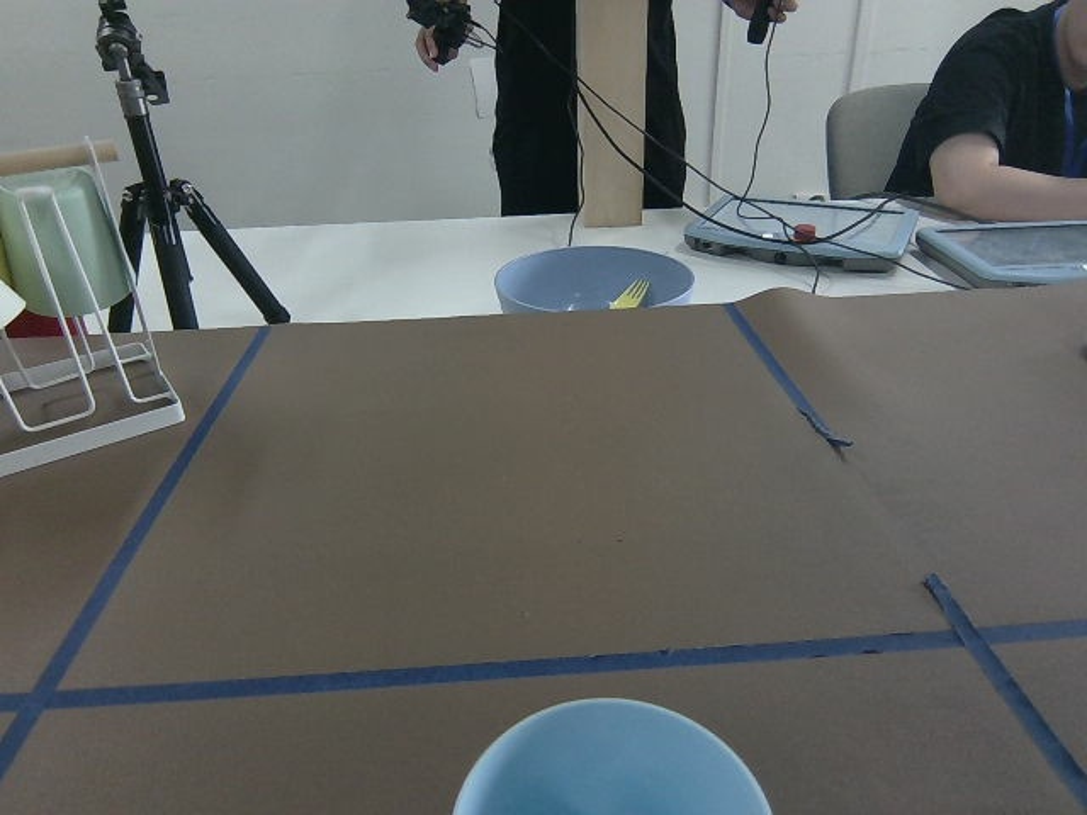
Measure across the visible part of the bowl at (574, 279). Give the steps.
Actual size ≈ 19.6 cm
Edge pixels: (495, 282), (691, 274)
Apparent size = √((691 - 495)² + (282 - 274)²) = 196 px
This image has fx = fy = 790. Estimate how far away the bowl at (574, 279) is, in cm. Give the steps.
Depth = focal length × actual size / apparent size = 790 × 19.6 / 196 = 79.0 cm
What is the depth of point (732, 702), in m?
0.321
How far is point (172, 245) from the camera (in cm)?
76.8
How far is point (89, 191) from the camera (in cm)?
49.6
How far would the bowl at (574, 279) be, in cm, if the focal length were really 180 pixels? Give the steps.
Depth = focal length × actual size / apparent size = 180 × 19.6 / 196 = 18.0 cm
